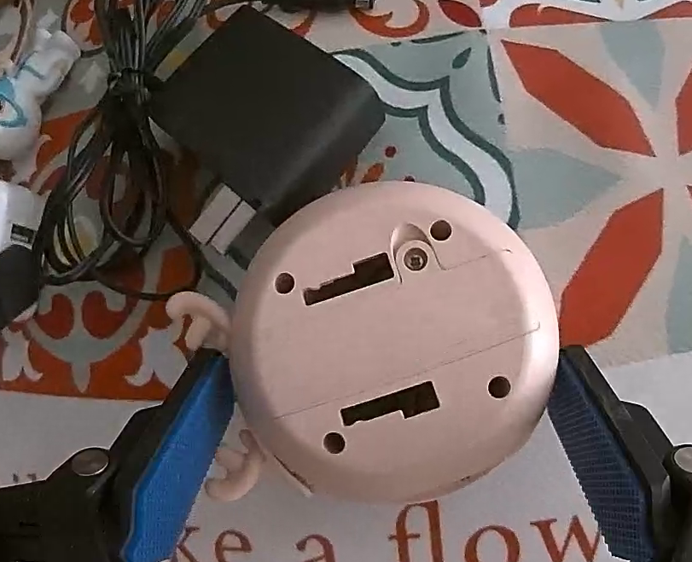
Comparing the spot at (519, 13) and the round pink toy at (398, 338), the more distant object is the spot at (519, 13).
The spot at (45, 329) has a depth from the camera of 16.2 cm.
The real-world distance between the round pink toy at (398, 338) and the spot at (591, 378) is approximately 3.9 cm.
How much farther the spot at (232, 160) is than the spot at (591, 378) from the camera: 2.5 cm.
